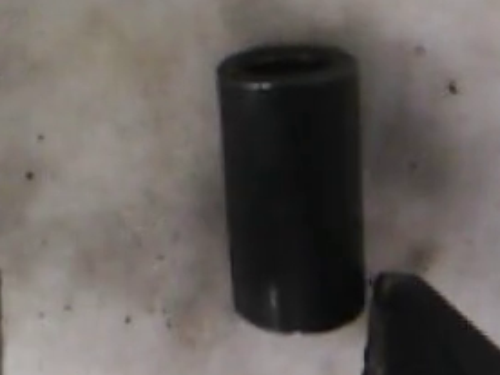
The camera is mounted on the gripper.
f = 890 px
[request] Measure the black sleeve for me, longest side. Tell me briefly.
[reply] It comes to about 0.037 m.
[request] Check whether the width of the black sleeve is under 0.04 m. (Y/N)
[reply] Y.
